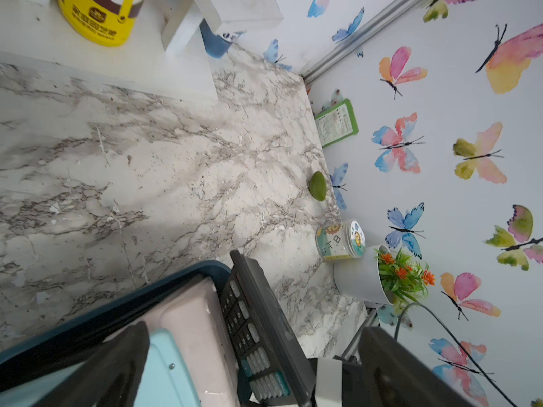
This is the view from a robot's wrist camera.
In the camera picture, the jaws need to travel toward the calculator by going down.
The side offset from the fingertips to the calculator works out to 0.6 inches right.
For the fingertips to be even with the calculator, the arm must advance 1.8 inches.
